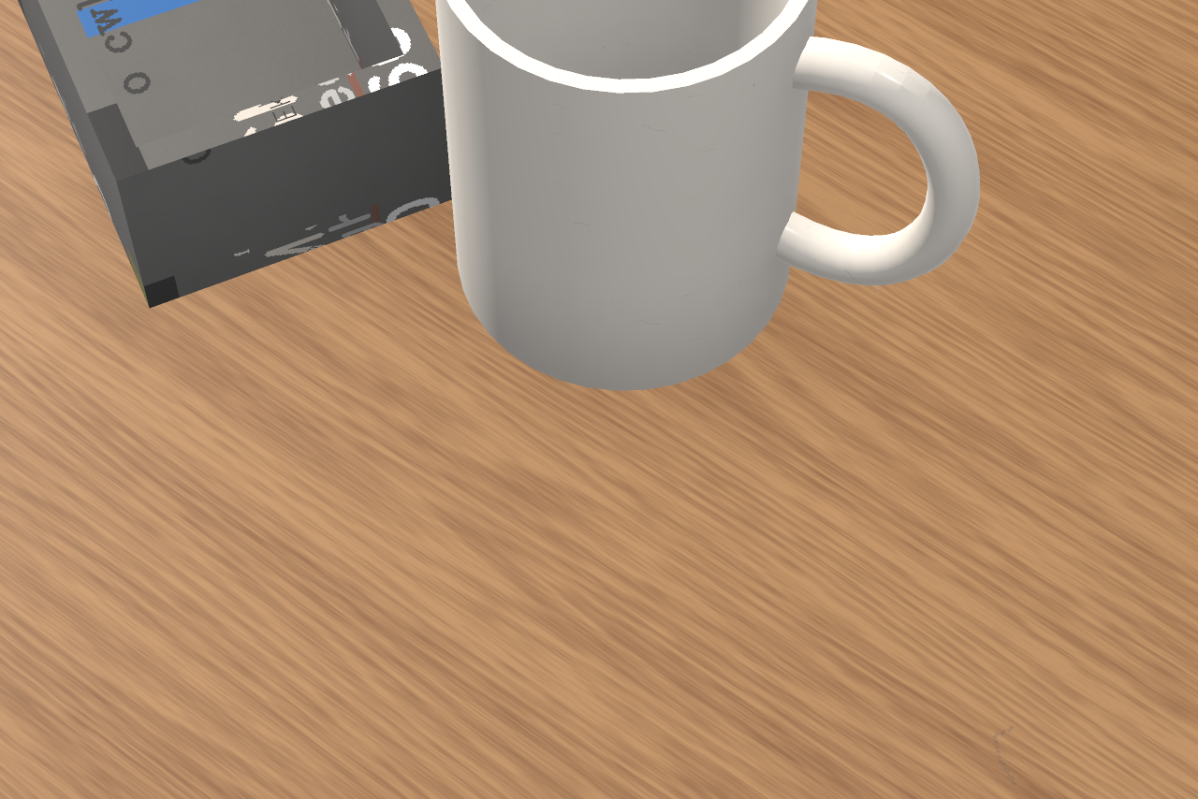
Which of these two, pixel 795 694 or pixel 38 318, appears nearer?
pixel 795 694

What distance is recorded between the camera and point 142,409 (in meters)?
0.556

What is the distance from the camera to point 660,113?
47.9 cm

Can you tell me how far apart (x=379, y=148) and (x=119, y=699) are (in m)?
0.124

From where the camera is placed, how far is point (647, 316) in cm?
53.5

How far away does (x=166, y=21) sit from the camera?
23.81 inches

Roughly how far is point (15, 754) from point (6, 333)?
0.096 m

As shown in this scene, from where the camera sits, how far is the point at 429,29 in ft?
1.993

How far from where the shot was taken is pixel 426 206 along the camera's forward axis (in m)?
0.581

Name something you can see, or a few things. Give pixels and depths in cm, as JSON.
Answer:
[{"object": "mug", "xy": [664, 176], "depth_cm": 49.6}]

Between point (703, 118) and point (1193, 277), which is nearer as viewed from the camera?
point (703, 118)

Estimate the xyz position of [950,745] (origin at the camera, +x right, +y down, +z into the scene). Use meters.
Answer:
(0.067, 0.066, 0.517)

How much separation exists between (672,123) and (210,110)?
147mm

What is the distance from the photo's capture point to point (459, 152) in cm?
52.2

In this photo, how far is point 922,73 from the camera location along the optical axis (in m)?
0.601

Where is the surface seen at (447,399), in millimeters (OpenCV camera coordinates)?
(-31, 0, 557)

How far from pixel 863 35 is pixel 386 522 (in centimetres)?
15.9
